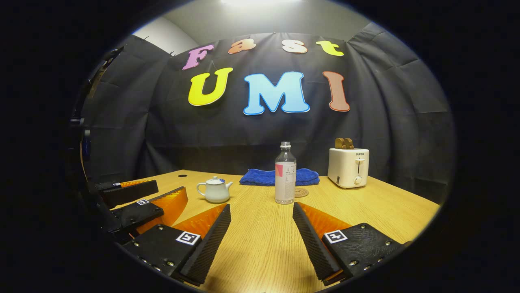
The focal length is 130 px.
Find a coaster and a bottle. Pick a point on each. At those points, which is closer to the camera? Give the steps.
Coaster: at (300, 191), depth ≈ 42.2 cm
Bottle: at (286, 160), depth ≈ 33.6 cm
Comparison: 33.6 < 42.2
Closer to the camera: bottle
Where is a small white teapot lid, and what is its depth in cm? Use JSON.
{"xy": [215, 181], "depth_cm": 34.4}
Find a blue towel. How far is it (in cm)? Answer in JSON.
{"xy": [257, 177], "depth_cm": 55.4}
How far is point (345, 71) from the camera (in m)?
0.586
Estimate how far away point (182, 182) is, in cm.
50.2
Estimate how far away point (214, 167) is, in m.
0.730
